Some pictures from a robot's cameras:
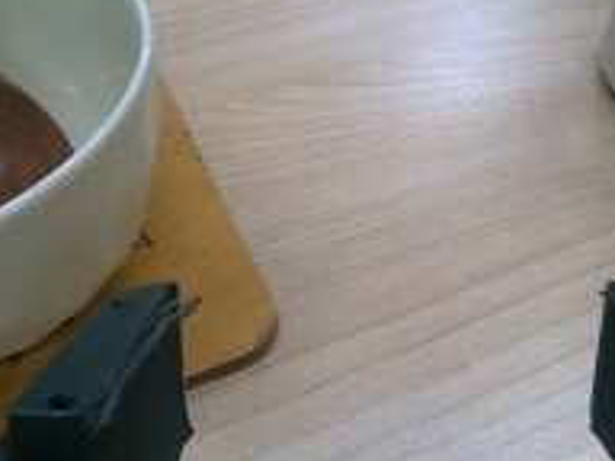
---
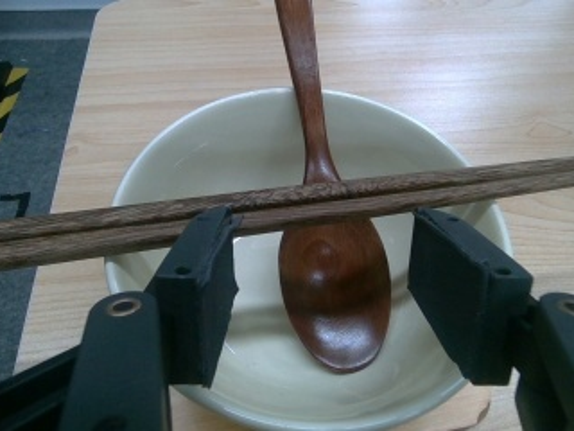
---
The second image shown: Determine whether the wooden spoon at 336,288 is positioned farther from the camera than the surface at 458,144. no
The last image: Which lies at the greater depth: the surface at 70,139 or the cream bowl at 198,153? the surface at 70,139
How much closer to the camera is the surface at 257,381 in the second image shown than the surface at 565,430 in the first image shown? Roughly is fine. 25 millimeters
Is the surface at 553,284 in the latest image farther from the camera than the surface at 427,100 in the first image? no
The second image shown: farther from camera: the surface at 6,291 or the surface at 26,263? the surface at 6,291
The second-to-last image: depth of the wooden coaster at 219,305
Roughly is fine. approximately 188 millimeters
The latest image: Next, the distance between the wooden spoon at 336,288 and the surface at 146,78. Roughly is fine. approximately 202 millimeters
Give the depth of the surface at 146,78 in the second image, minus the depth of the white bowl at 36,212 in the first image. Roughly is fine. 134 millimeters
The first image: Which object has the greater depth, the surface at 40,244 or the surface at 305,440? the surface at 305,440
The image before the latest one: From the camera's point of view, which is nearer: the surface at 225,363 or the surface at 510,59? the surface at 225,363
